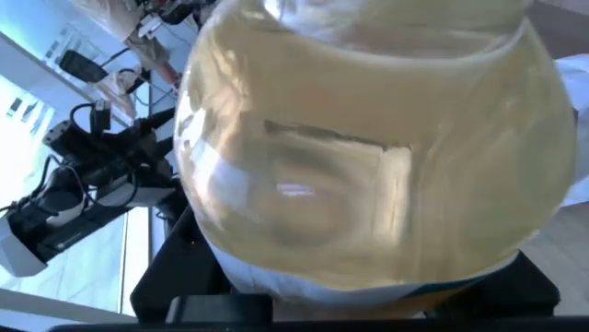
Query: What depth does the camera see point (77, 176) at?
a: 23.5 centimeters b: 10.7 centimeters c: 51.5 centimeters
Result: c
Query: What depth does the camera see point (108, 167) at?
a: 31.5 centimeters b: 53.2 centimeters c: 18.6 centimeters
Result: b
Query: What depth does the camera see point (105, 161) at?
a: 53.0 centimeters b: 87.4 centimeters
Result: a
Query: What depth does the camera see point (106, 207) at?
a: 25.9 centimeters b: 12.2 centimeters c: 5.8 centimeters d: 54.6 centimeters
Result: d
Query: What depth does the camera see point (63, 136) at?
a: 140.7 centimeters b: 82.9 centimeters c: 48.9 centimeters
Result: c
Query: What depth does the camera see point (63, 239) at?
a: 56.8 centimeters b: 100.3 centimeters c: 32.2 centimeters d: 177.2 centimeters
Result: a
